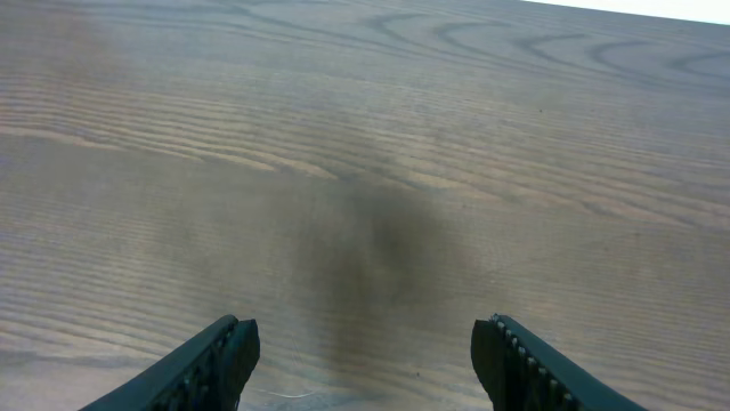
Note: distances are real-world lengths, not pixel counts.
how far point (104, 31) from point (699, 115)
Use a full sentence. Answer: The actual distance between point (104, 31) and point (699, 115) is close to 73.3 cm.
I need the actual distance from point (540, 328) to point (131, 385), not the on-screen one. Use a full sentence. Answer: The distance separating point (540, 328) and point (131, 385) is roughly 31.0 cm.
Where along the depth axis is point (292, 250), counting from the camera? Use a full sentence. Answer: Relative to the camera, point (292, 250) sits at a depth of 32.6 cm.
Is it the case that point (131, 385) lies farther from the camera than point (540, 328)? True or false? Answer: False.
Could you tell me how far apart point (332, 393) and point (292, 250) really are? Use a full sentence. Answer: distance from point (332, 393) to point (292, 250) is roughly 12.0 cm
